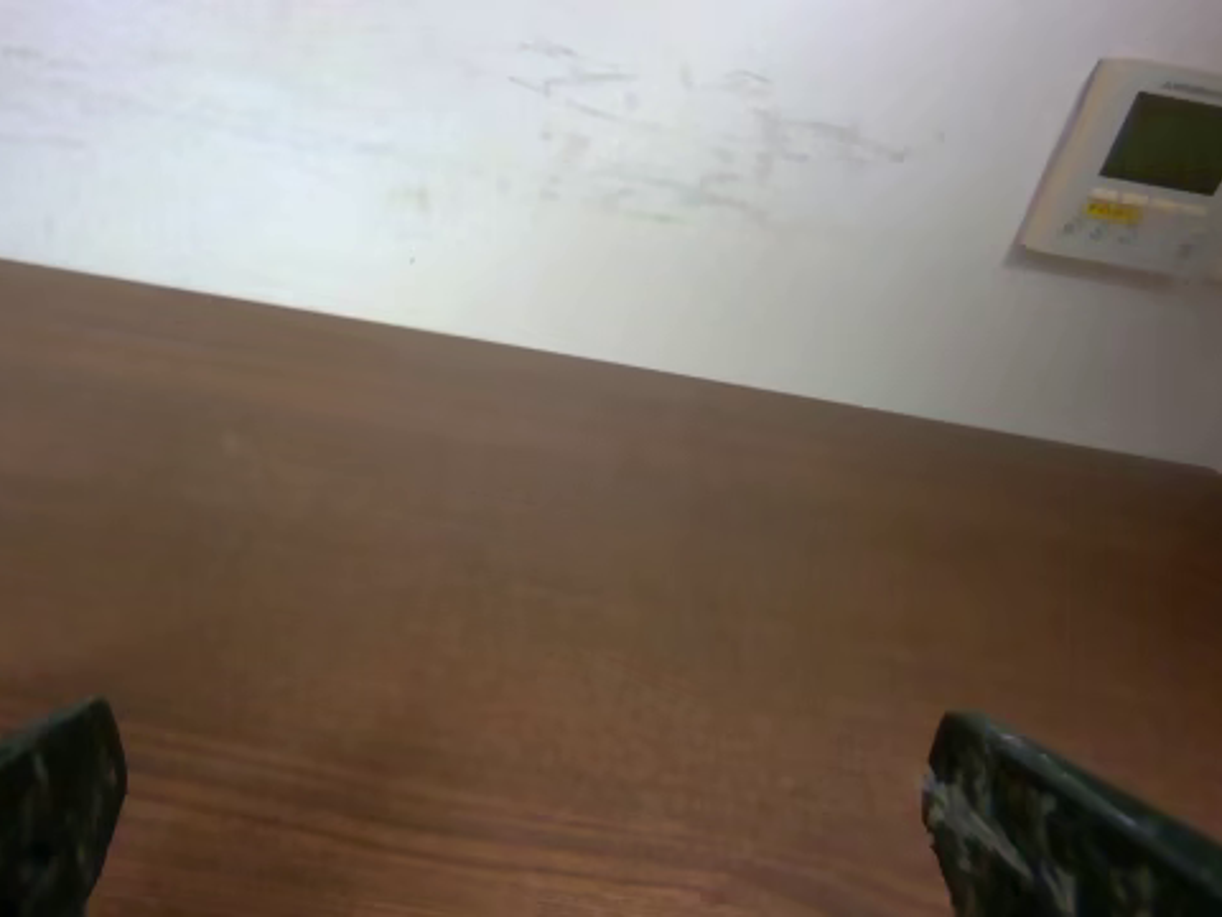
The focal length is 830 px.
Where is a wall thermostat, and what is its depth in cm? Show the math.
Position in the image: (1174, 151)
Edges: (1141, 267), (1177, 69)
Apparent size = sqrt((1177 - 1141)^2 + (267 - 69)^2) = 201 px
True size: about 12.5 cm
Depth = focal length * true size / apparent size = 830 * 12.5 / 201 = 51.6 cm
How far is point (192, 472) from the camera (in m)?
0.422
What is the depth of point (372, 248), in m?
0.595
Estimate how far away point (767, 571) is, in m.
0.431
